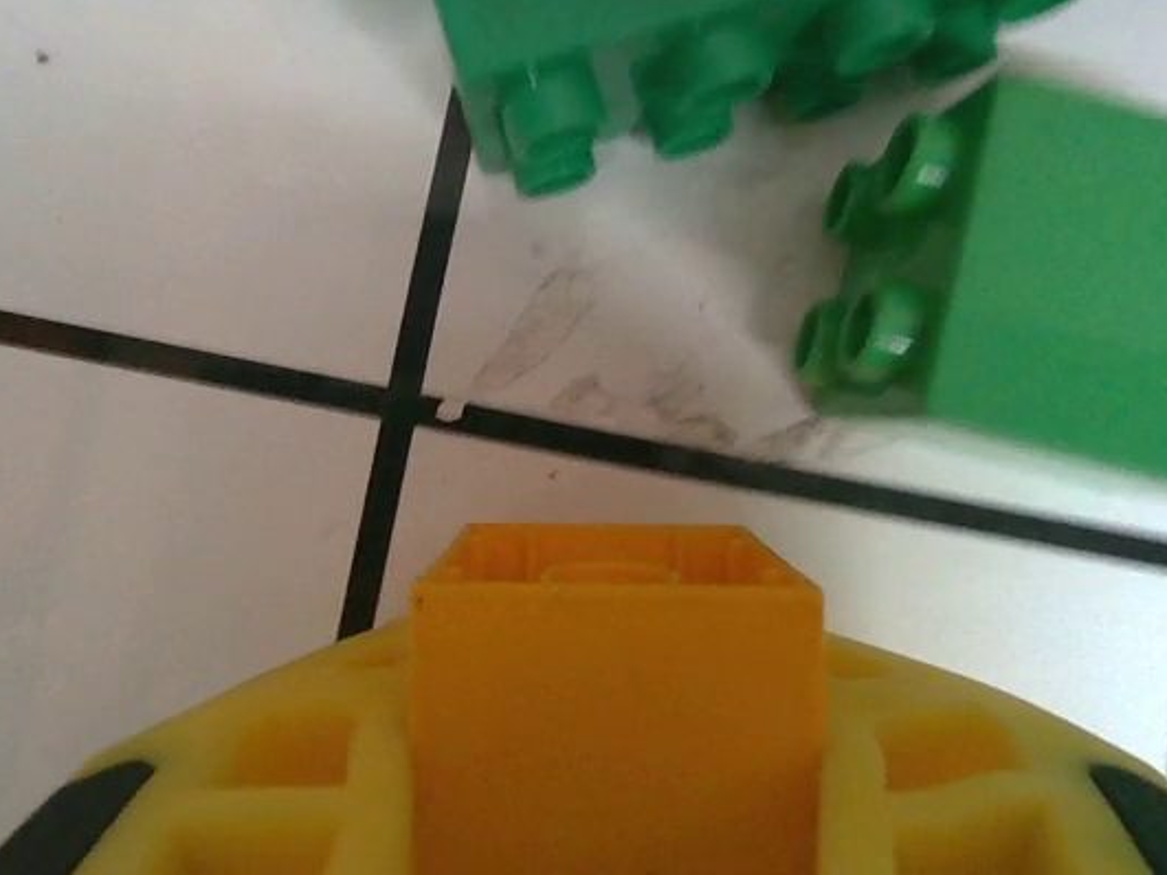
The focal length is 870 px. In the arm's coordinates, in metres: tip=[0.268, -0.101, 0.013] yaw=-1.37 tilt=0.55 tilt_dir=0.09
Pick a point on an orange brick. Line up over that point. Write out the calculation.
Orange brick: pixel (620, 702)
Going straight down, the gripper lands at: (584, 669)
Gap right in the picture ≈ 0.000 m
Gap up in the picture ≈ 0.008 m, ignoring height (the point only appears below the landing spot because of the viewpoint)
Picture right, in the arm's axes = (cos(yaw), sin(yaw)) = (cos(-1.37), sin(-1.37)) = (0.199, -0.980)
Picture up, in the arm's axes = (-sin(yaw), cos(yaw)) = (0.980, 0.199)
Move = gap right × picture right + gap up × picture up = 0.000 × (0.199, -0.980) + 0.008 × (0.980, 0.199) = (0.008, 0.002) m
New position = tip + move = (0.268, -0.101) + (0.008, 0.002) = (0.276, -0.099) m
Distance to move = √(0.008² + 0.002²) = 0.008 m
Lined up already (within 0.02 m)? 0.008 < 0.02, so yes
